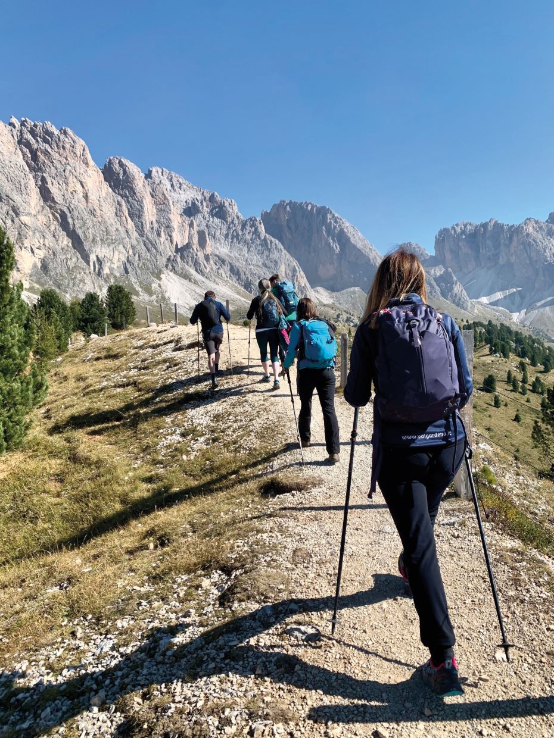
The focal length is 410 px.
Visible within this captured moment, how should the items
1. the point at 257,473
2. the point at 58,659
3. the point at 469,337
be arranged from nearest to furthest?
1. the point at 58,659
2. the point at 469,337
3. the point at 257,473

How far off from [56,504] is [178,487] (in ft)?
9.72

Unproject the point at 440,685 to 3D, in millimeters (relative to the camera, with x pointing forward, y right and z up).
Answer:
(3180, 1263, -2446)

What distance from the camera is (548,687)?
3.37 metres

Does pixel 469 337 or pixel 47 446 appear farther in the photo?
pixel 47 446

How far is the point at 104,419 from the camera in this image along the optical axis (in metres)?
15.1

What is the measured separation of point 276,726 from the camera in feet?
10.7

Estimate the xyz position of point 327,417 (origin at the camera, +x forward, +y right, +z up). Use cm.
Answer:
(860, 106, -101)

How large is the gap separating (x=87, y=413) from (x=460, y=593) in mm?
14529

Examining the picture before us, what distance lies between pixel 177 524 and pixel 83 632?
260 cm

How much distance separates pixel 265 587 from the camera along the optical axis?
199 inches

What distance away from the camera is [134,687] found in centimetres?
396

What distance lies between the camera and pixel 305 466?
874 cm

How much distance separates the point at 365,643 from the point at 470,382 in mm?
2721

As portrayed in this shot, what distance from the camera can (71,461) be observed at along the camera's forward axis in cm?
1192

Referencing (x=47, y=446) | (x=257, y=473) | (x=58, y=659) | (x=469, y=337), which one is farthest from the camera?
(x=47, y=446)

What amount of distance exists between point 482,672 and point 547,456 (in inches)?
2603

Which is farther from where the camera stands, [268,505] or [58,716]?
[268,505]

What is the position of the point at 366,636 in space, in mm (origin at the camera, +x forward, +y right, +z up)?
(4098, 887, -2666)

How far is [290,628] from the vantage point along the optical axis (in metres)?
4.34

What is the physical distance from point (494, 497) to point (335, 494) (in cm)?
273

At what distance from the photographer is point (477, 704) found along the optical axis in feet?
10.7

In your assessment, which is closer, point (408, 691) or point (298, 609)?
point (408, 691)
